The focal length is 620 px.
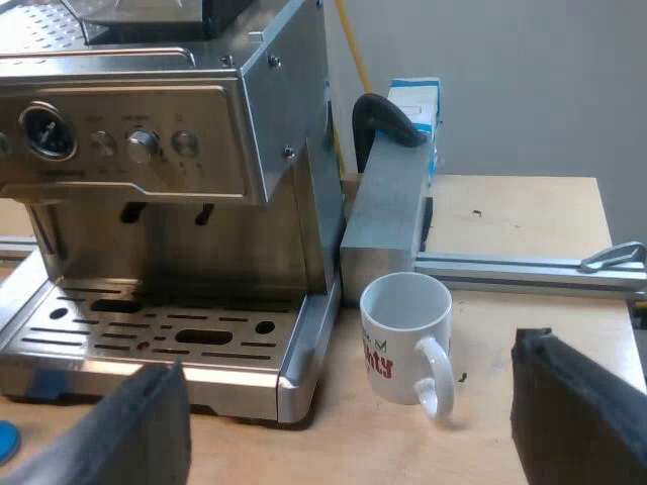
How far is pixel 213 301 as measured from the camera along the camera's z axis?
63.4 cm

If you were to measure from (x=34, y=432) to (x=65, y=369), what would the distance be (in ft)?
0.231

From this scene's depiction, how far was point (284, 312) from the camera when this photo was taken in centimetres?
60.8

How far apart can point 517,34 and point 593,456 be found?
141.7 centimetres

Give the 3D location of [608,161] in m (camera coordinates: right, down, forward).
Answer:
(0.646, -0.217, 1.460)

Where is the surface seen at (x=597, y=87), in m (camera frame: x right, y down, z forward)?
(0.585, -0.367, 1.374)

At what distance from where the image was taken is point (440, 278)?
695 millimetres

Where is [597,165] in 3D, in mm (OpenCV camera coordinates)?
(628, -209, 1473)

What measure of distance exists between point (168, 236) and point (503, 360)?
0.357 m

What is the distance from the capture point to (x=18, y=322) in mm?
637

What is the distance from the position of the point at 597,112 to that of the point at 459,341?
3.246ft

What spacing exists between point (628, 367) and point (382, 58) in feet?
3.413

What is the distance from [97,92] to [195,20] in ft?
0.290

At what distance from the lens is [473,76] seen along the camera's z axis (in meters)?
1.426

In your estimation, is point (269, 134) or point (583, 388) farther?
point (269, 134)

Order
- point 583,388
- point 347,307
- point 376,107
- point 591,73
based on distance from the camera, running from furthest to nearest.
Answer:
point 591,73 > point 376,107 > point 347,307 > point 583,388

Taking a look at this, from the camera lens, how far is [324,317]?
0.607 m

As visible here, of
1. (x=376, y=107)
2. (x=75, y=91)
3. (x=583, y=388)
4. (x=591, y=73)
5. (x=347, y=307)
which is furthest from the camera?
(x=591, y=73)

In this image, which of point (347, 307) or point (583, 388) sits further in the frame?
point (347, 307)

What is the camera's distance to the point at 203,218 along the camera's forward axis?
60.3 cm

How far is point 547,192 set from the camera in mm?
847

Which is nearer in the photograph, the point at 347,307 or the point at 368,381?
the point at 368,381

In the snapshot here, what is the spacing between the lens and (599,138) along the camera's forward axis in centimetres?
143.7
